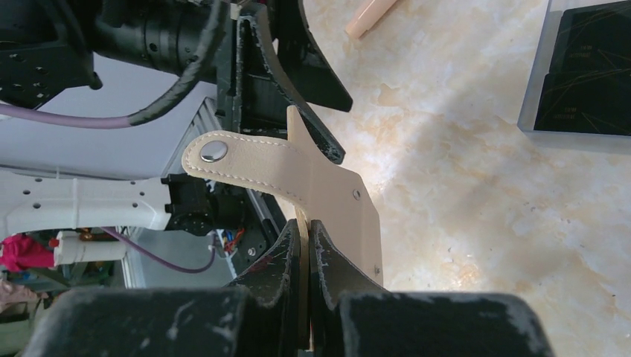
How much distance lies between the tan stitched folding wallet at [335, 201] and the spot at pixel [37, 126], point to point? In centimeters, please. Just the number.
Answer: 72.2
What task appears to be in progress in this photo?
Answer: A tan stitched item with a snap strap is being handled above a table.
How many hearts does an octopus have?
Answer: An octopus has three hearts.
Tell me which of the black cards at [588, 71] and the spot at pixel [37, 126] sits nearer to the lens.
Answer: black cards at [588, 71]
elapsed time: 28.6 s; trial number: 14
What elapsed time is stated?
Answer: The stated elapsed time is 28.6 s.
Does the spot at pixel [580, 111] lie farther from the camera than the tan stitched folding wallet at [335, 201]? Reply YES or NO.
Answer: YES
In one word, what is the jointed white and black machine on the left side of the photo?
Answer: Robot
distance from camera to the spot at pixel [462, 96]? In centimeters, please. Just the number.
Answer: 35.3
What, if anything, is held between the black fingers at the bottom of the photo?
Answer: A tan stitched item
